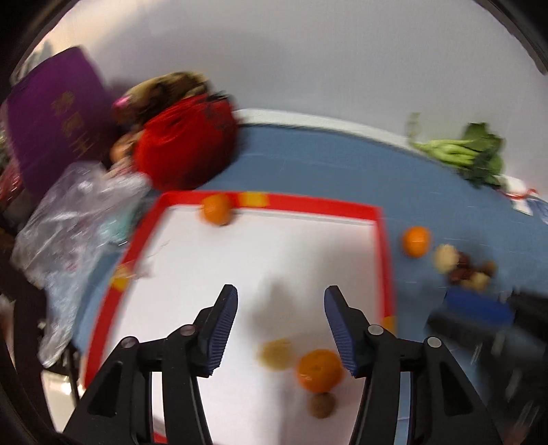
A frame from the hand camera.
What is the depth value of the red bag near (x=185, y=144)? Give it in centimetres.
Around 23.4cm.
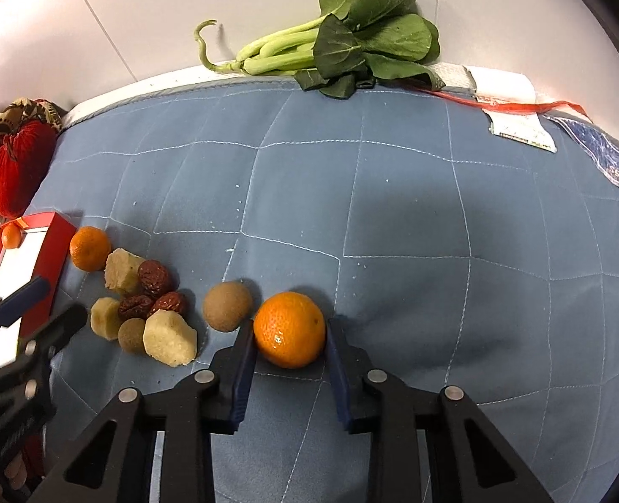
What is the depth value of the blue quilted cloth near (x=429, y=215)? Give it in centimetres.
Around 12.9cm.
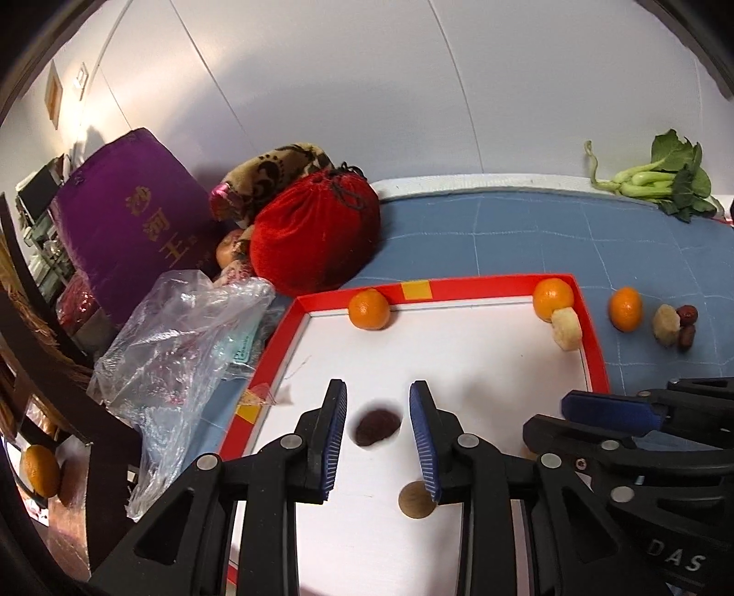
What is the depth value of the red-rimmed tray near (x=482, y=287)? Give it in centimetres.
Around 22.0cm.
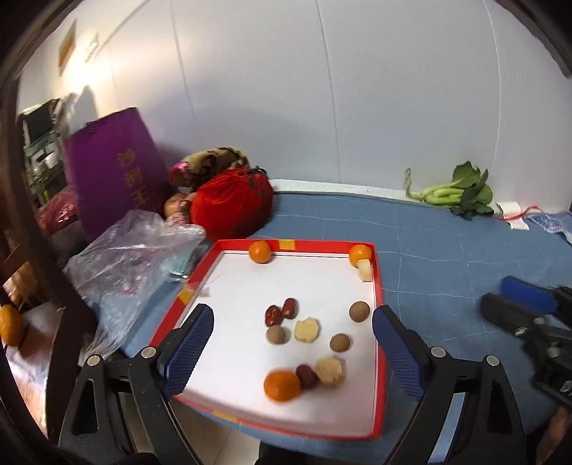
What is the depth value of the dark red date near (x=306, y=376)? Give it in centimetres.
Around 18.5cm.
